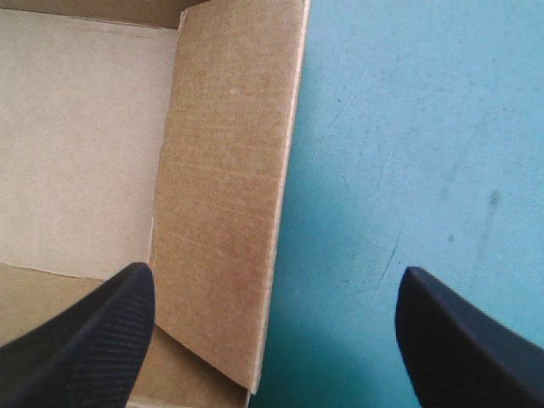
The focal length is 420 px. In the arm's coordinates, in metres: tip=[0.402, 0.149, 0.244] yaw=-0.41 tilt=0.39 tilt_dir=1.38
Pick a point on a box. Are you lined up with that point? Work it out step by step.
Box: at (146, 131)
Where the gripper would land: (293, 235)
Gap right in the image ≈ -0.102 m
Gap up in the image ≈ 0.069 m
Image right, in the arm's axes = (cos(yaw), sin(yaw)) = (cos(-0.41), sin(-0.41)) = (0.917, -0.399)
Image up, in the arm's axes = (-sin(yaw), cos(yaw)) = (0.399, 0.917)
Move = gap right × image right + gap up × image up = -0.102 × (0.917, -0.399) + 0.069 × (0.399, 0.917) = (-0.066, 0.104) m
Target = tip + move = (0.402, 0.149) + (-0.066, 0.104) = (0.336, 0.253) m
Length of the move = √((-0.066)² + 0.104²) = 0.123 m
Lined up (within 0.02 m)? 0.123 ≥ 0.02, so no
